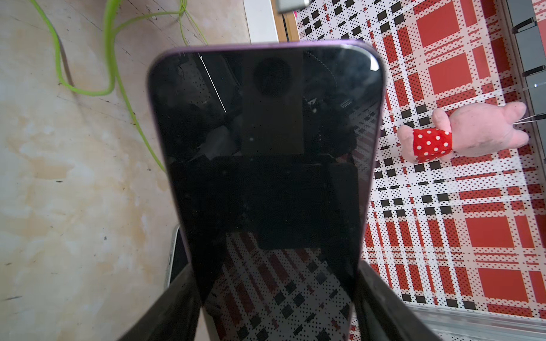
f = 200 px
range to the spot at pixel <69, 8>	17 centimetres.
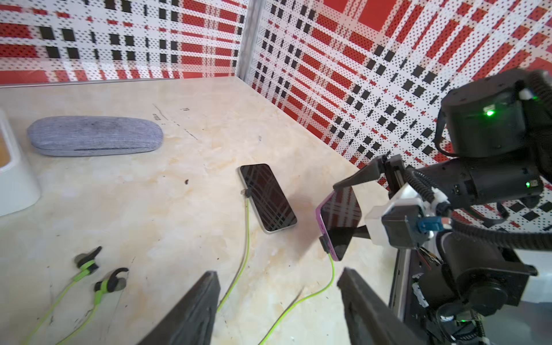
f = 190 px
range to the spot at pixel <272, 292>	27 centimetres.
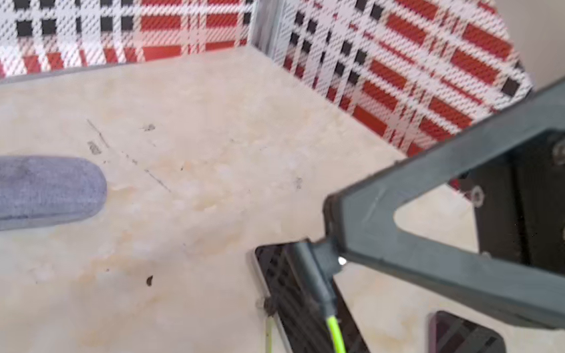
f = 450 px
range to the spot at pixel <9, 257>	37 centimetres.
